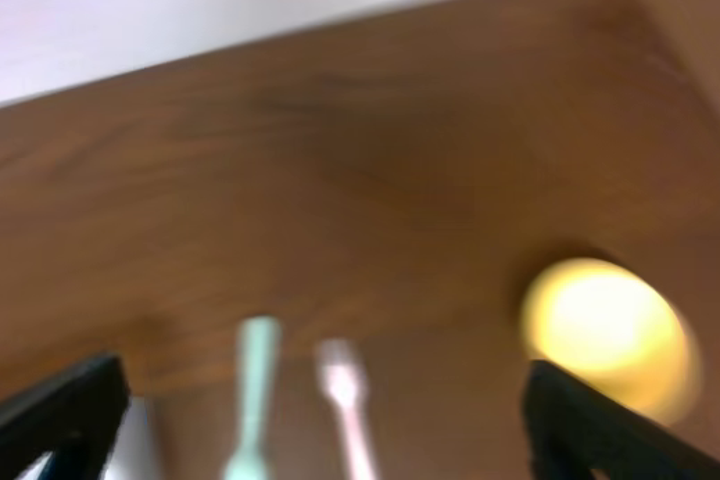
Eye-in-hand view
**In order to align with the green spoon, should the arm translate left or right?**
left

**Determine if the end effector, advanced 21 inches along its pointing direction, would still be short of the green spoon.**
no

